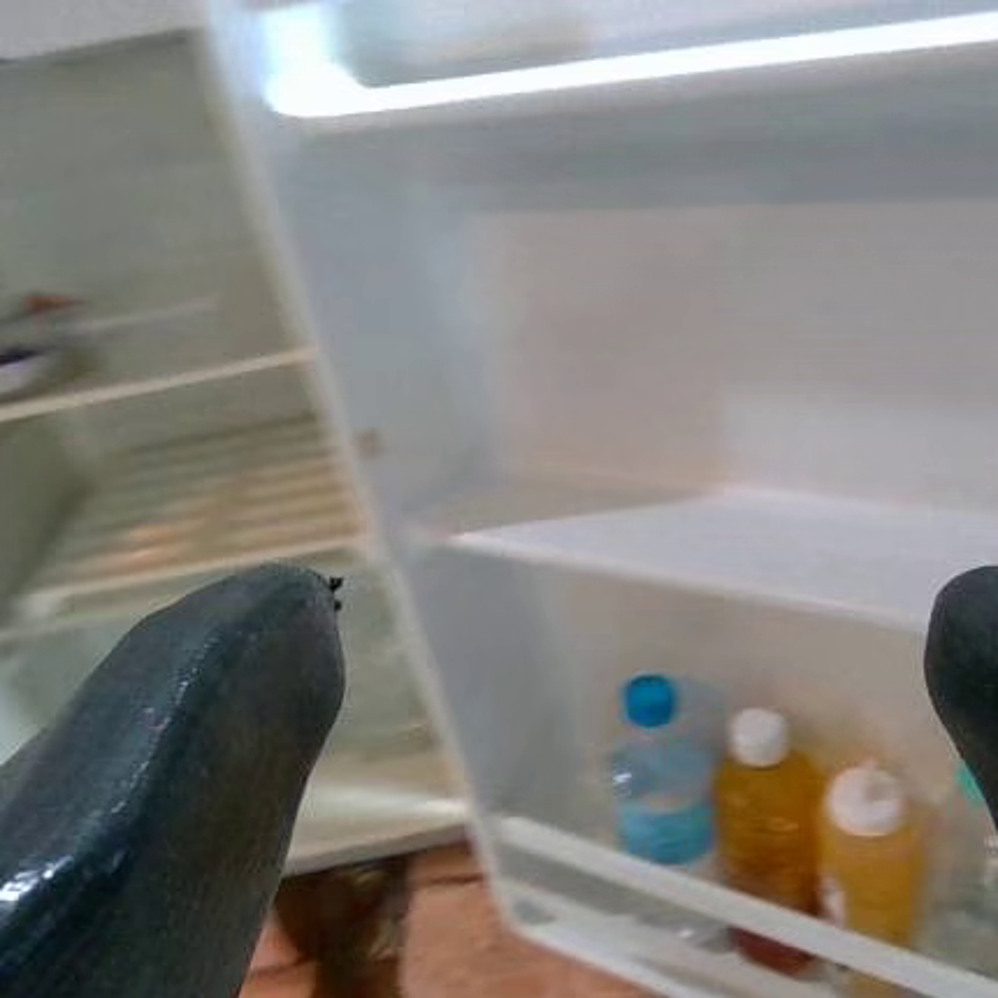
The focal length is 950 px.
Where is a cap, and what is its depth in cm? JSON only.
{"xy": [757, 732], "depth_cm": 51.9}
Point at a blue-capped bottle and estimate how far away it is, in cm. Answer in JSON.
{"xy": [660, 764], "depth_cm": 55.3}
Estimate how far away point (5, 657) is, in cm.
77.0
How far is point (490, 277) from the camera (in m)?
0.458
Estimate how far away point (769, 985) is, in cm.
57.0
